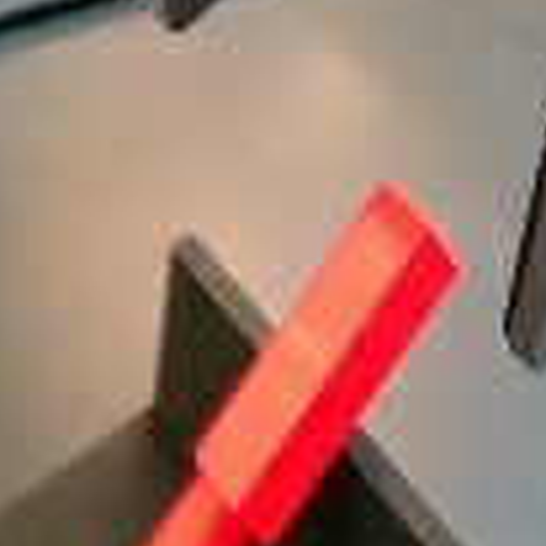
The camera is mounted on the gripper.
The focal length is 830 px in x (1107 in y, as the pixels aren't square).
sensor-to-point (92, 214) distance ... 27.0 cm
distance camera to point (485, 495) ... 23.5 cm
camera-to-point (532, 50) distance ... 41.1 cm
point (241, 193) to point (485, 495) dist ... 11.6 cm
point (495, 458) z-depth ... 24.5 cm
depth to point (241, 193) ... 29.3 cm
